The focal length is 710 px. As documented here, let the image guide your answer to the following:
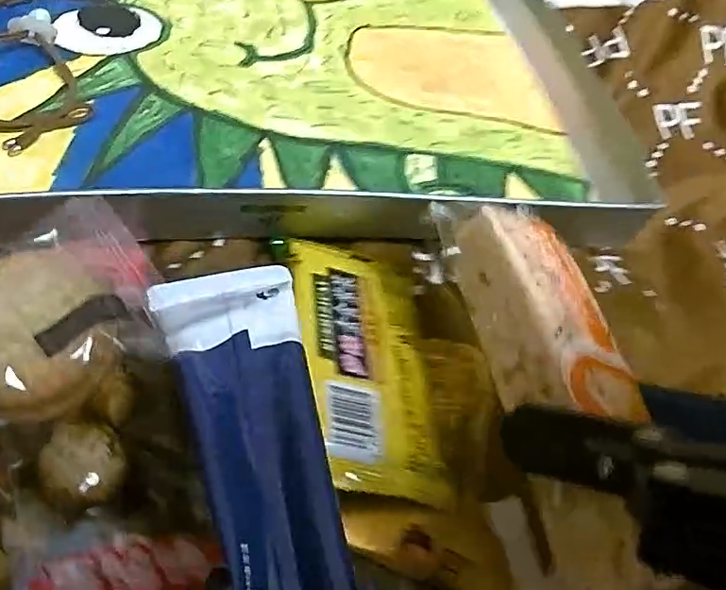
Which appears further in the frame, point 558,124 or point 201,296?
point 558,124

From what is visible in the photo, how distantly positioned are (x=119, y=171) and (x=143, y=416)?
114 millimetres

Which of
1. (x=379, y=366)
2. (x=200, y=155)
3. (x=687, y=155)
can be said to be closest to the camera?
(x=379, y=366)

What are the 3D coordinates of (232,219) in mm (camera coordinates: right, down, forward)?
(-46, -28, 249)

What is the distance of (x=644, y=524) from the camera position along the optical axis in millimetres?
124

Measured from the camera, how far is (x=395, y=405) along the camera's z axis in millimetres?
219

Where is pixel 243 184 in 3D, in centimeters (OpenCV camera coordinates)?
(-4.7, -4.5, 27.5)

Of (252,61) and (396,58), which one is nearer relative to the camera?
(252,61)

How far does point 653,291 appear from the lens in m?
0.332

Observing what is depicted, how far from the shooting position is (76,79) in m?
0.283

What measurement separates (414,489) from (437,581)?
1.18 inches

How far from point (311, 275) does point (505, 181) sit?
12.4cm

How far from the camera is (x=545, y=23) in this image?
1.257ft

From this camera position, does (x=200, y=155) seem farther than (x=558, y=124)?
No

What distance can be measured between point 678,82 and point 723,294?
0.161 metres

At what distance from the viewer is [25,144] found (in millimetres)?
255

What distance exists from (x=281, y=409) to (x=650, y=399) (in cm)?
11.0

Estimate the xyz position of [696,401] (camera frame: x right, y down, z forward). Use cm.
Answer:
(10.0, 2.8, 19.1)

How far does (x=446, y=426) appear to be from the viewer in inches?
8.90

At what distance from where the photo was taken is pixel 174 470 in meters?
0.190

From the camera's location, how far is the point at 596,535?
170 mm

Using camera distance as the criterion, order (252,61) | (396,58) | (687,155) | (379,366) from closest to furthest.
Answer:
(379,366), (252,61), (396,58), (687,155)

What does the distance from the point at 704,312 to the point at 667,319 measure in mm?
24
